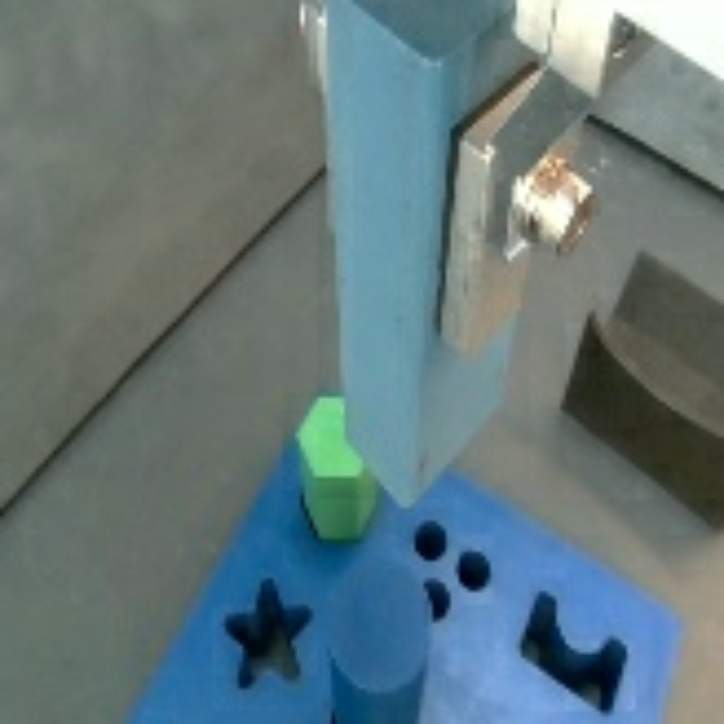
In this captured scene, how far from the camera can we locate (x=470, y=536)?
38.3 cm

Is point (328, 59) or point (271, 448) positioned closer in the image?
point (328, 59)

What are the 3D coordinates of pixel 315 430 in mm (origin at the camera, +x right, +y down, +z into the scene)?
(-24, 27, 356)

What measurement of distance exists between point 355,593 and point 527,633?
6.76 inches

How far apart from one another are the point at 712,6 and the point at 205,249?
1.591ft

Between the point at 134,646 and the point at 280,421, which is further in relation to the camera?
the point at 280,421

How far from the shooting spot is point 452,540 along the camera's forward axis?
0.382 metres

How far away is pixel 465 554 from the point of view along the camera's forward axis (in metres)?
0.380

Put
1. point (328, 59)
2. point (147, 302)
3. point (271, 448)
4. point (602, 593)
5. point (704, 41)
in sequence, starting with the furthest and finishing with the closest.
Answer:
point (147, 302) → point (271, 448) → point (602, 593) → point (328, 59) → point (704, 41)

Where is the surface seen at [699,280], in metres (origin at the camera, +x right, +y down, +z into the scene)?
(0.265, -0.048, 0.538)

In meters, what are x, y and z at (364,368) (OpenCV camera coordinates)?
(0.001, 0.001, 0.171)

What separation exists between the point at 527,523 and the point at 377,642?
0.523 ft

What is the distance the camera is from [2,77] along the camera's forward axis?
44.8cm

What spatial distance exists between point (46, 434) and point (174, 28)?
9.37 inches

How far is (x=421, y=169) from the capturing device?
0.125m

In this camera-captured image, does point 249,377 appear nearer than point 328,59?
No

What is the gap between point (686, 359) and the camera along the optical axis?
0.491m

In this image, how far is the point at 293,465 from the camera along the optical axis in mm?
406

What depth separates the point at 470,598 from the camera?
0.366 m

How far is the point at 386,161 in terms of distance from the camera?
0.132 m

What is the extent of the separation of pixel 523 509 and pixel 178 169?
12.11 inches

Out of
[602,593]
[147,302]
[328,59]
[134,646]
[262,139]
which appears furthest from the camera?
[262,139]

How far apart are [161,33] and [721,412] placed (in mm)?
448
